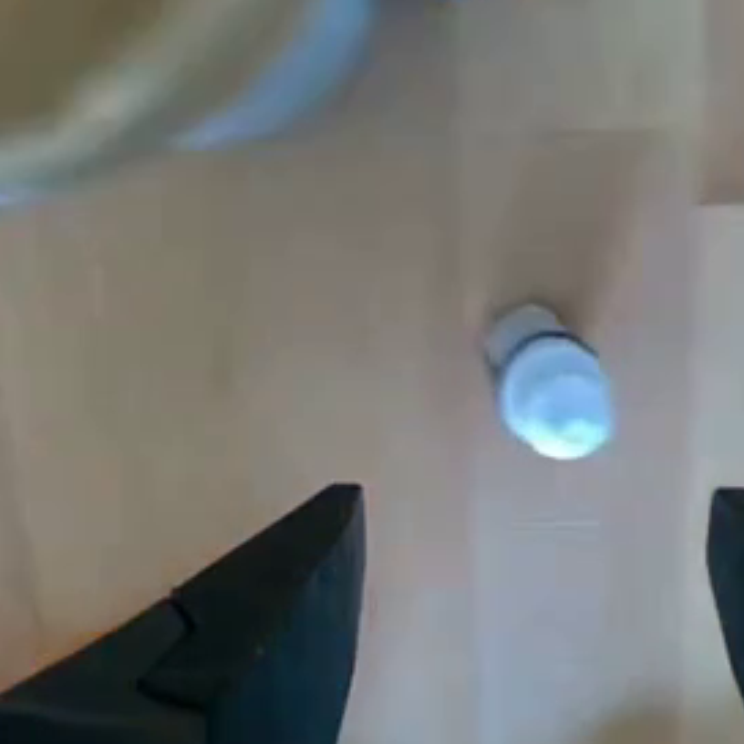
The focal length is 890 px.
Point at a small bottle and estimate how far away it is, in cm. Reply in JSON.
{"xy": [551, 378], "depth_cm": 14.4}
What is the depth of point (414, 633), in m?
0.199
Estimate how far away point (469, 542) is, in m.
0.193
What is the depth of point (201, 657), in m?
0.064
